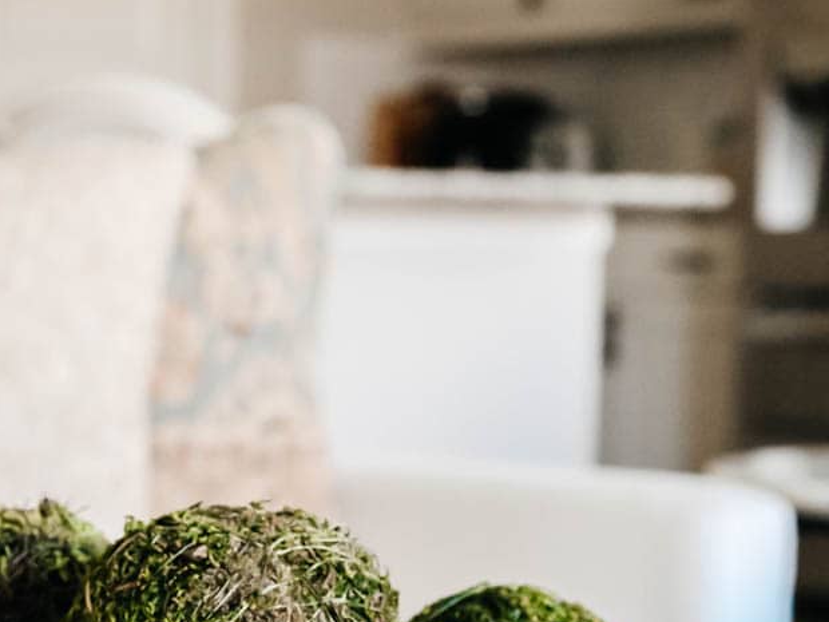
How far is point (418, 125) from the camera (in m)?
6.33
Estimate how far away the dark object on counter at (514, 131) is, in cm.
621.5
